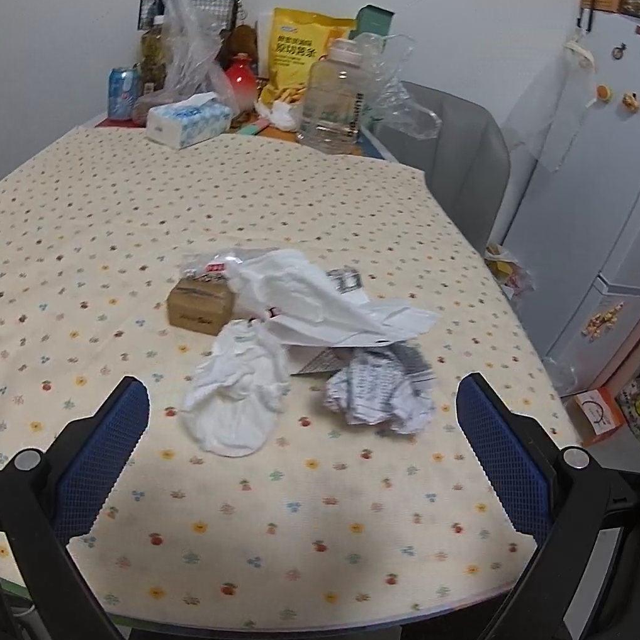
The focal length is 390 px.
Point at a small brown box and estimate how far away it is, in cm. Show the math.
Location: (197, 306)
Edges: (167, 299), (231, 310)
Span in pixels = sqrt((231 - 167)**2 + (310 - 299)**2) = 65 px
Physical span ~ 5.0 cm
Distance = focal length * physical span / span in pixels = 390 * 5.0 / 65 = 30.0 cm
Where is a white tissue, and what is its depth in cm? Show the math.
Location: (236, 394)
Edges: (193, 372), (281, 403)
Span in pixels = sqrt((281 - 193)**2 + (403 - 372)**2) = 93 px
Physical span ~ 5.5 cm
Distance = focal length * physical span / span in pixels = 390 * 5.5 / 93 = 23.1 cm
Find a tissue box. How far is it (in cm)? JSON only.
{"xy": [183, 124], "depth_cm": 57.9}
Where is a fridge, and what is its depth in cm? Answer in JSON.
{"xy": [600, 229], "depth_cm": 94.5}
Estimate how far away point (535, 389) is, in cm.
30.3
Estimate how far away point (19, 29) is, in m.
0.826
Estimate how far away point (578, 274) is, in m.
1.035
